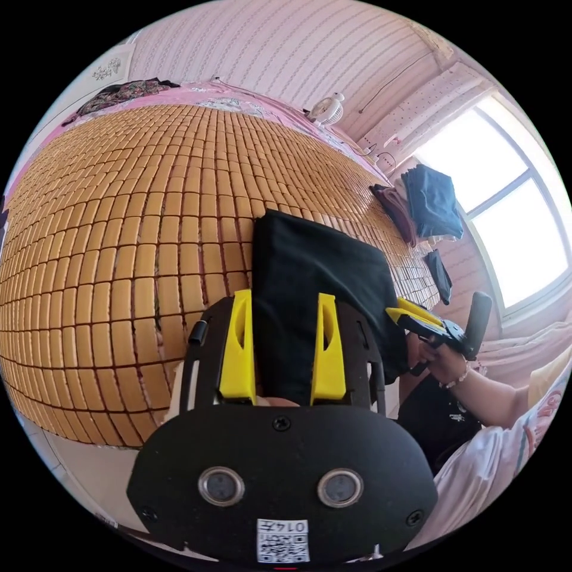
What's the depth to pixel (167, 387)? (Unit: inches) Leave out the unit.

4.0

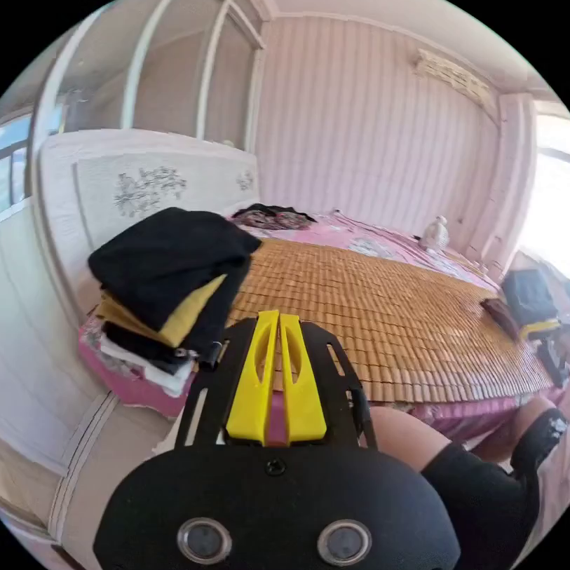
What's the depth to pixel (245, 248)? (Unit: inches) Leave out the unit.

13.5

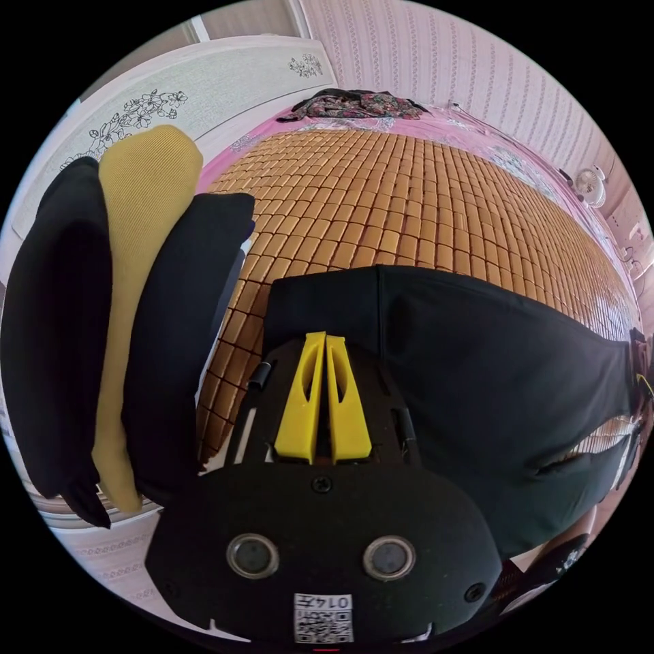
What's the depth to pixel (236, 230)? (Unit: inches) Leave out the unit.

4.6

